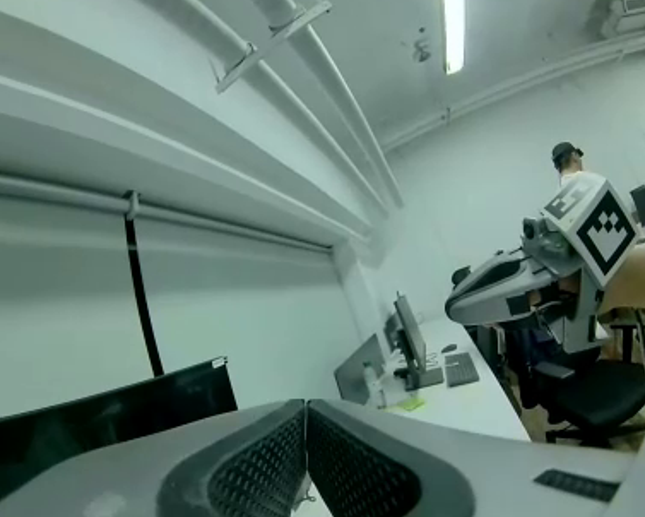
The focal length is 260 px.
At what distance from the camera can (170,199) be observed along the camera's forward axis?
82.4 cm

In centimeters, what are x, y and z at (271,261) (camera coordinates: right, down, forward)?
(-27.6, 1.3, 137.2)

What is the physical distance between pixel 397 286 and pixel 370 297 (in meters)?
0.866

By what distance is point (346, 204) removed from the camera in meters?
2.147

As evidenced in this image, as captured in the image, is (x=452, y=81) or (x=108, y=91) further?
(x=452, y=81)

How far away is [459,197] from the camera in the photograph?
2.649 meters

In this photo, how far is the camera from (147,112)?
652 millimetres

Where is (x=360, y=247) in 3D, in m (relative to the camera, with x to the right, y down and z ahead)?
(0.359, -0.107, 2.461)

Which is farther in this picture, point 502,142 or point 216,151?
point 502,142

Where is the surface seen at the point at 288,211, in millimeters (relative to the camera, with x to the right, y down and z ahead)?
(-175, -246, 1324)

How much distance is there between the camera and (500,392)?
74.9cm

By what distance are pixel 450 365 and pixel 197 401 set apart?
49.70 inches

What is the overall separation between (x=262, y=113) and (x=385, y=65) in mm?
1817

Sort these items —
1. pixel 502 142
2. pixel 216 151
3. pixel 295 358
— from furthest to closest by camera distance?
1. pixel 502 142
2. pixel 295 358
3. pixel 216 151

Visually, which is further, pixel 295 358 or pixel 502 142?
pixel 502 142

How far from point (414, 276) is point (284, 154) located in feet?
6.777

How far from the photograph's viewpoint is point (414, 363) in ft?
3.775

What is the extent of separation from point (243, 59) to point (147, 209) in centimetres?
56.6

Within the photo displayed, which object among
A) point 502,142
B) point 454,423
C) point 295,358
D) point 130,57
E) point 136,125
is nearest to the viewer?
point 130,57

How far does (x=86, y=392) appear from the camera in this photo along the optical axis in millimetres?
409

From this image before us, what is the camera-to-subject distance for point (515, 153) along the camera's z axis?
7.931 ft

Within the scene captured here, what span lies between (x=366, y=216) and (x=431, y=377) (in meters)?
1.948

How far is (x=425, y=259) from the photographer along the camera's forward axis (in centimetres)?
276.2
